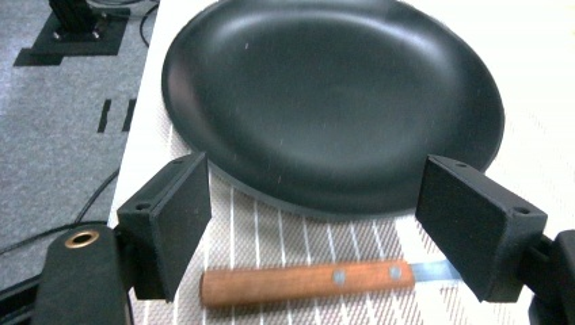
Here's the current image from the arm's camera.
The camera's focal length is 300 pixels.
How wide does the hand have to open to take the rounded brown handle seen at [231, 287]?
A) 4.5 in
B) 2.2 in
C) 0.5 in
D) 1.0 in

C

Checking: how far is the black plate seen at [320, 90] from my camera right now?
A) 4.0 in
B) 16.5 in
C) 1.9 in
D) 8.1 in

D

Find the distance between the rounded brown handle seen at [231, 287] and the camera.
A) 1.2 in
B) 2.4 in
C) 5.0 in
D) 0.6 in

C

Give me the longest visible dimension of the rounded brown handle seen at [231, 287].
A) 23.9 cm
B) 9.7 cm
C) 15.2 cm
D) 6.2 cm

B

